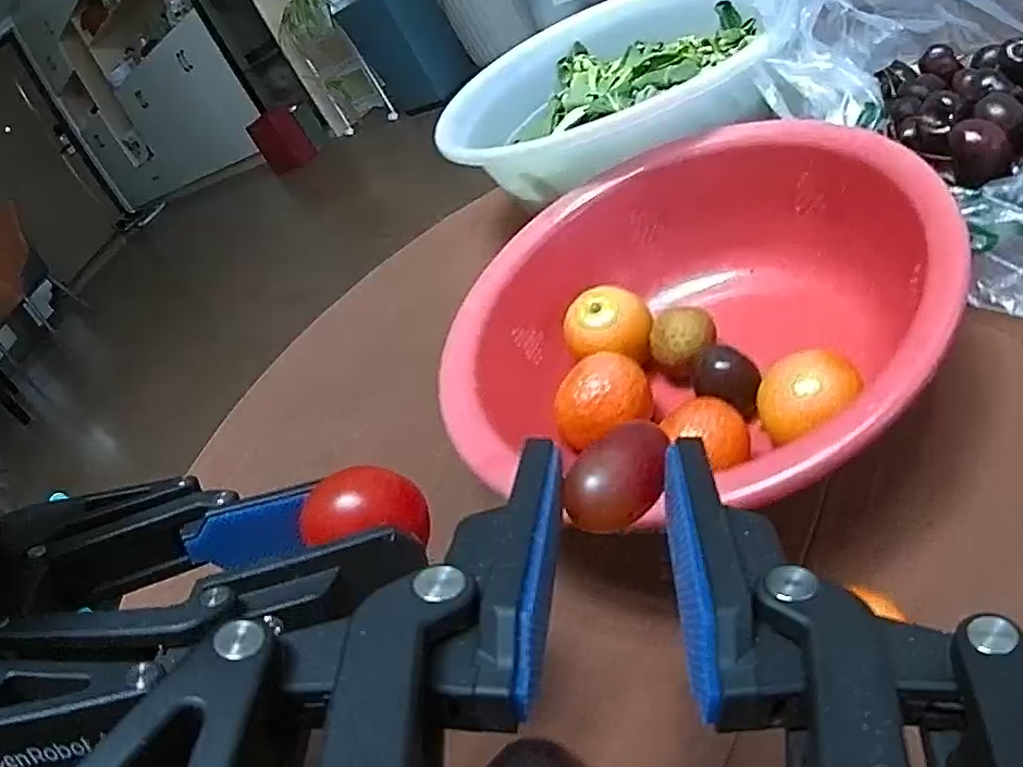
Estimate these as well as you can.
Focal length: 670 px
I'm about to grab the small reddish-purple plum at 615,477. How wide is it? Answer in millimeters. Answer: 17
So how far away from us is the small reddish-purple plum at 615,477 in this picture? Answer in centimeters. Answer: 12.3
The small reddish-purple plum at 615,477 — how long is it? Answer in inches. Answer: 1.0
